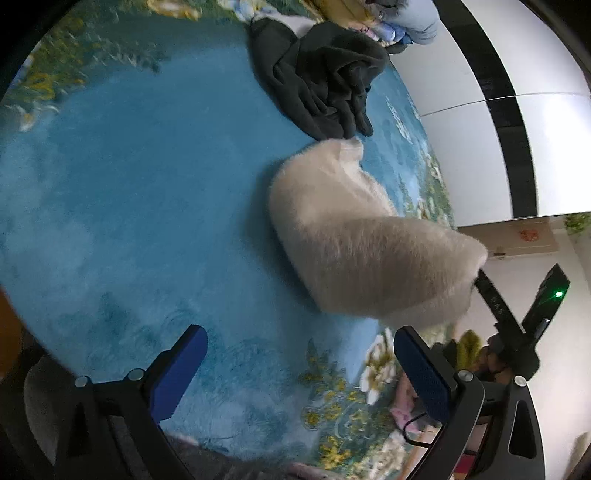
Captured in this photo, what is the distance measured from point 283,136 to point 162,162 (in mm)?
182

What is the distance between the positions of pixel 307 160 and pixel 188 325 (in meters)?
0.242

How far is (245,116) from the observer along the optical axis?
0.810 feet

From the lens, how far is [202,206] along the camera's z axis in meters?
0.204

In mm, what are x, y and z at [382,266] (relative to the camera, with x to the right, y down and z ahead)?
(83, 7, 214)

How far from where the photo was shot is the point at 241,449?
198mm

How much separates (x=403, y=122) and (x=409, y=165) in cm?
27.9

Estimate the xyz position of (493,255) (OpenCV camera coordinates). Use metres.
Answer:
(2.752, -0.061, 2.332)

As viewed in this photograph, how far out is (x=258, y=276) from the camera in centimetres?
24.4

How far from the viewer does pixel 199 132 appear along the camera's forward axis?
202 millimetres

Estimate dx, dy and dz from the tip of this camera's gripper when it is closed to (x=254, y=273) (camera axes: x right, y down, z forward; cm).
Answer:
(-4.8, -1.9, 11.0)

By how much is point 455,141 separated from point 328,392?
1848 mm

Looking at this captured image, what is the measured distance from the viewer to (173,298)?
0.177m

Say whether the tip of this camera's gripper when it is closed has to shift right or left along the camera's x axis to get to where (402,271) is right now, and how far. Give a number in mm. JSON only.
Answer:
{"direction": "right", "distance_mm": 100}

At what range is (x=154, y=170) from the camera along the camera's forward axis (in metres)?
0.168

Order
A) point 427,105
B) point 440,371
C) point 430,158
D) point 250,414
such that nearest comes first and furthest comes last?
point 440,371
point 250,414
point 430,158
point 427,105

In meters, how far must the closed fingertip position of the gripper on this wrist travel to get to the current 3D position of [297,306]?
0.149

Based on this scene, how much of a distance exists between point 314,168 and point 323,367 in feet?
0.900

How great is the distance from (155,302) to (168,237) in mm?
59

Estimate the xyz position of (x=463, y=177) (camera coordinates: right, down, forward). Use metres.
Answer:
(1.334, -0.666, 1.393)

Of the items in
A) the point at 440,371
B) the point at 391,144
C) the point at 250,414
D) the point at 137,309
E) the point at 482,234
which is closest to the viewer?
the point at 440,371

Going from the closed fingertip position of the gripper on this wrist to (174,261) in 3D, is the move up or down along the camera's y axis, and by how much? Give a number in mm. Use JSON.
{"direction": "up", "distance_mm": 33}

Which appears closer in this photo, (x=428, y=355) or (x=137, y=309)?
(x=428, y=355)

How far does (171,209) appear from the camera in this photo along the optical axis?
7.12 inches

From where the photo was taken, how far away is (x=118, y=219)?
145mm

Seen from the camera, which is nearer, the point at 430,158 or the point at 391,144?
the point at 391,144

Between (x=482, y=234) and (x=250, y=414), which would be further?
(x=482, y=234)
